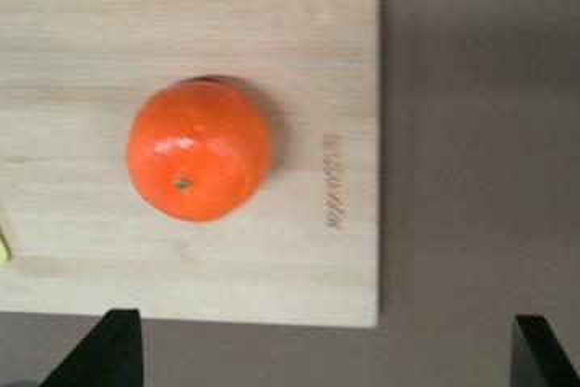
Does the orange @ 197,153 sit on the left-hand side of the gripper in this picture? Yes
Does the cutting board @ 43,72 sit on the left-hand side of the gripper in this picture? Yes
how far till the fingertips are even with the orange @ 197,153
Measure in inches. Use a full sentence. The axial distance from the jaws to the orange @ 197,153 is 6 in.
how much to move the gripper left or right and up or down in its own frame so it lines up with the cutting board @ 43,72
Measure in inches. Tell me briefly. It's 7 in to the left and 3 in up.
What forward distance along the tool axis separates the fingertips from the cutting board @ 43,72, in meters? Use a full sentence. The approach depth from the fingertips to the cutting board @ 43,72 is about 0.20 m.
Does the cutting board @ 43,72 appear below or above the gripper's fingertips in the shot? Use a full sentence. In the shot, the cutting board @ 43,72 is above the gripper's fingertips.
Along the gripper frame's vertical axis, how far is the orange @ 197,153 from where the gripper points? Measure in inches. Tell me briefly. Move the gripper 1 in up.
